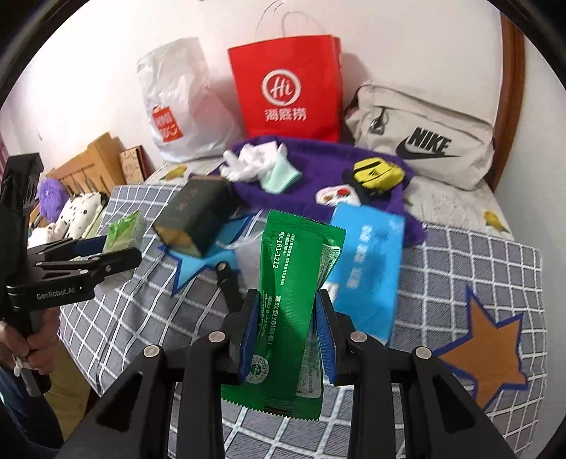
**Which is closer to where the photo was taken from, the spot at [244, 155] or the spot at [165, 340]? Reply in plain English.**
The nearer one is the spot at [165, 340].

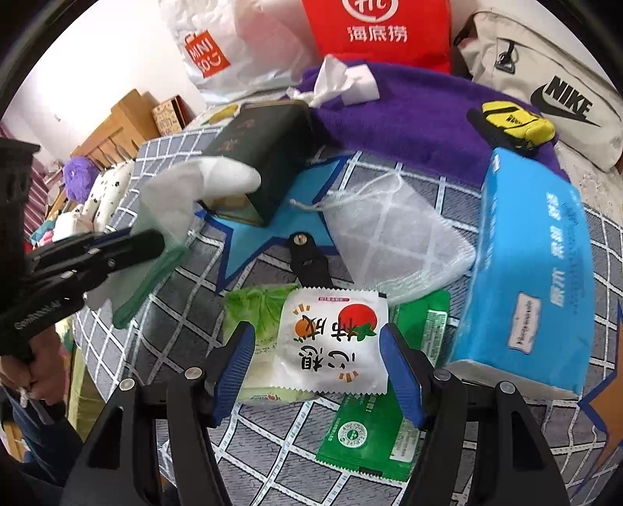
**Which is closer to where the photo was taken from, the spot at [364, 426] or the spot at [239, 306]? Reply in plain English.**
The nearer one is the spot at [364, 426].

